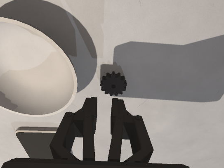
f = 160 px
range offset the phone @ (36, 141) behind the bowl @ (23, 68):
0.07 meters
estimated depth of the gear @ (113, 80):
0.16 meters
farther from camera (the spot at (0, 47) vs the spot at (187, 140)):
the spot at (187, 140)
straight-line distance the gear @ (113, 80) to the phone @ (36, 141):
0.16 meters
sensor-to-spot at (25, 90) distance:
0.17 meters
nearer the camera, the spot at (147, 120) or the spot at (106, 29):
the spot at (106, 29)
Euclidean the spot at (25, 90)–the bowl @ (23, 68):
0.03 meters
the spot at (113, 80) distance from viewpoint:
0.16 meters
